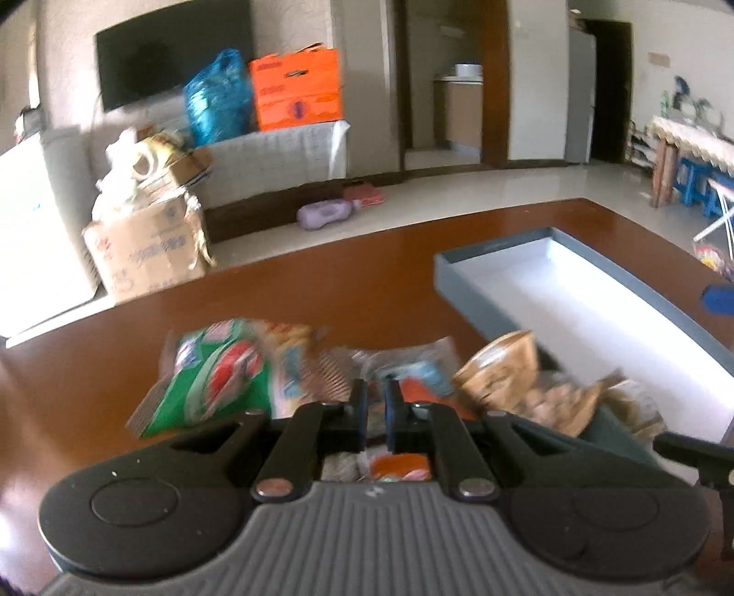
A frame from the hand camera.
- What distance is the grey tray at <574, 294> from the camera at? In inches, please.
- The range from the camera to the grey tray at <574, 294> is 12.8 inches.
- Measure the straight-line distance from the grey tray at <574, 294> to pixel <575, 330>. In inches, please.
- The distance from the grey tray at <574, 294> to pixel <575, 330> is 2.5 inches.
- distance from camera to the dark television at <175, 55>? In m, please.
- The range from the camera to the dark television at <175, 55> is 1.188 metres.
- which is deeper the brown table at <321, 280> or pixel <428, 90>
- Between the brown table at <321, 280> and pixel <428, 90>, the object deeper in the scene is pixel <428, 90>.
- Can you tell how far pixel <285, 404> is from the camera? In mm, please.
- From where the picture was taken, pixel <285, 404> is about 186 millimetres away.
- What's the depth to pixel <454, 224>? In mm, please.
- The camera sees pixel <454, 224> at a depth of 480 millimetres.
